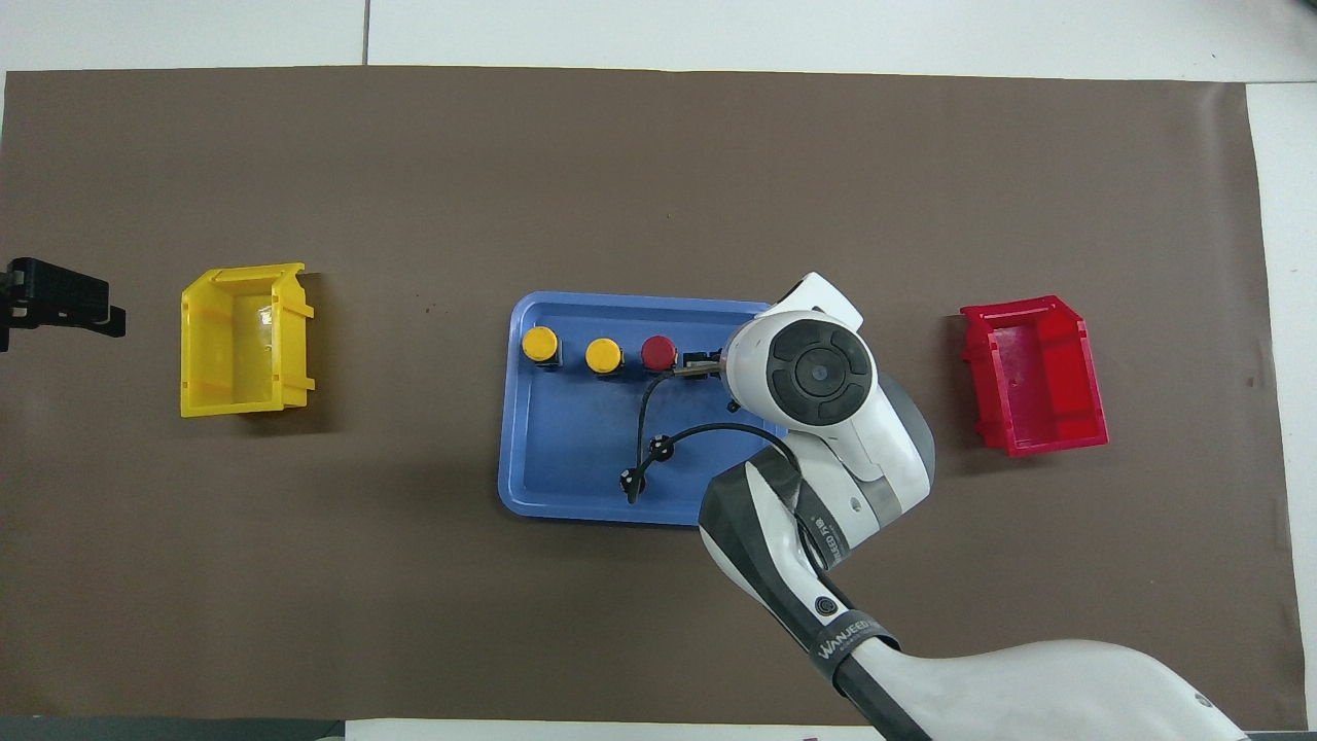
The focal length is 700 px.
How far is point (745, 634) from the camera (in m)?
0.82
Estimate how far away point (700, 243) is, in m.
0.88
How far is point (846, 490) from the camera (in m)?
0.49
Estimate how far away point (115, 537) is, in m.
0.84
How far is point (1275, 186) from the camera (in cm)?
88.2
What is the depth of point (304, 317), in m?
0.84
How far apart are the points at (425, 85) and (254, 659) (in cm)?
71.8
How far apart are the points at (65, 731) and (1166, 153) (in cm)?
233.1
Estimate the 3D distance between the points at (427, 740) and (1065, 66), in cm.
113.6
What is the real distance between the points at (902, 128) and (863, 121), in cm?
5.0
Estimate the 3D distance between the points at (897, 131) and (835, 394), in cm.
57.2
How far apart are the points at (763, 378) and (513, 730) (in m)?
0.59
